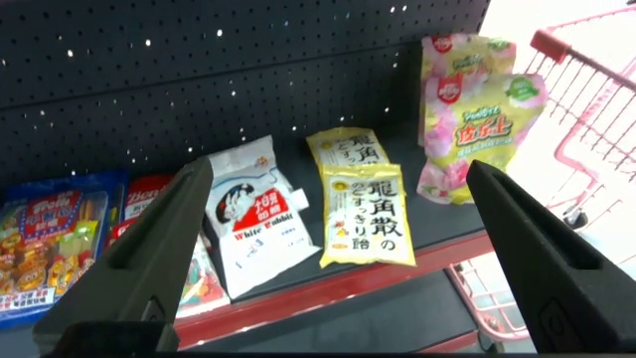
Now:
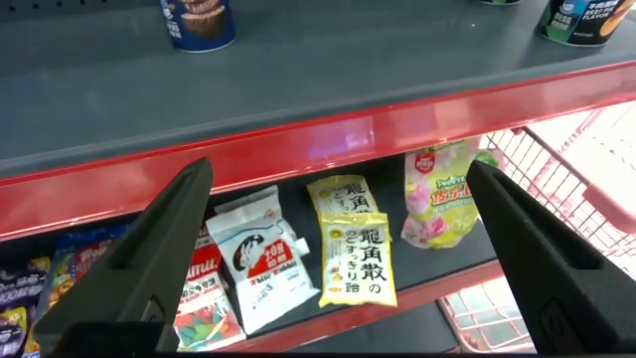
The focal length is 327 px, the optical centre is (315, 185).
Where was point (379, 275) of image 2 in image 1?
[392, 230]
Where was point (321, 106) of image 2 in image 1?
out of view
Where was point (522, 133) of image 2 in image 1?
[566, 59]
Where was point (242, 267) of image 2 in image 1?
[227, 218]
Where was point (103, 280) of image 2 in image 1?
on the gripper
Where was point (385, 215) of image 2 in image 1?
[397, 166]
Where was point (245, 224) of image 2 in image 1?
[233, 173]
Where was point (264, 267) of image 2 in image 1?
[254, 219]
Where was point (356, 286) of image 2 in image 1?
[365, 242]
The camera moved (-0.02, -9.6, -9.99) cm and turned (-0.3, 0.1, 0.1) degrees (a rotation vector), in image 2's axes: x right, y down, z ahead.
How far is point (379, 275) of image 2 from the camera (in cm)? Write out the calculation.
Match in image 1: (392, 230)
Lens distortion: small
With the camera's turn undone = (392, 230) rotated by (0.3, -0.1, -0.1) degrees = (391, 228)
Disparity in y = 228 - 275 = -47 px
Pixels from centre = 228 - 185 = 43 px
Depth = (focal length × move down - pixels from centre × move ahead) / disparity = (327 × (-9.6) - 43 × (-9.99)) / (-47) = (-3139.2 - (-429.57)) / (-47) = -2709.63 / (-47) = 57.7 cm
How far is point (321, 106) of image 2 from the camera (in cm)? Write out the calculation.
Match in image 1: out of view, so can't triangulate
Depth by eye ≈ 24.9 cm
